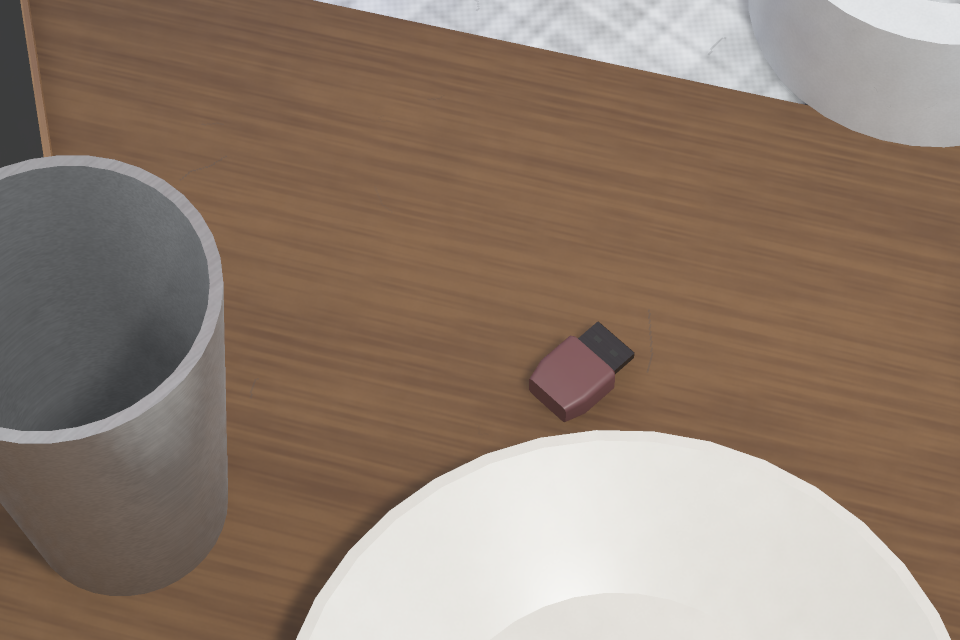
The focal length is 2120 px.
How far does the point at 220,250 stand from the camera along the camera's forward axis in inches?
23.71

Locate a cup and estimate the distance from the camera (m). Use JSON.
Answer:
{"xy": [95, 351], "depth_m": 0.543}

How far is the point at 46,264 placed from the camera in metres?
0.51

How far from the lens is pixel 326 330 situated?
58.8cm

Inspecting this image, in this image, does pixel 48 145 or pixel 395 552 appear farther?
pixel 48 145

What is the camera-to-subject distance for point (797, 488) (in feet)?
1.76

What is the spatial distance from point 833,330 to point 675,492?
0.08 m

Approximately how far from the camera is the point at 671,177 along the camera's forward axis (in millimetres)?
613

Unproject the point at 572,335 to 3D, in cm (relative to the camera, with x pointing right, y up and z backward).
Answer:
(2.6, -0.4, -58.7)

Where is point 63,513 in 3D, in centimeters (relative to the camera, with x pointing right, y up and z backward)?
(-9.6, -4.5, -49.0)

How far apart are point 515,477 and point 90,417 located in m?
0.12

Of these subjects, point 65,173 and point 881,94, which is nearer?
point 65,173

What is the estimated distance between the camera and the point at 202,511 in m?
0.53

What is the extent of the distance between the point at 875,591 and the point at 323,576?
141 millimetres

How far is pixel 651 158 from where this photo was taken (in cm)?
61.7

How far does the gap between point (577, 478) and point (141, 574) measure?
4.46 inches

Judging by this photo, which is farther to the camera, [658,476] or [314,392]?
[314,392]

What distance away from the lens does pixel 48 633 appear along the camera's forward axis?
544 millimetres
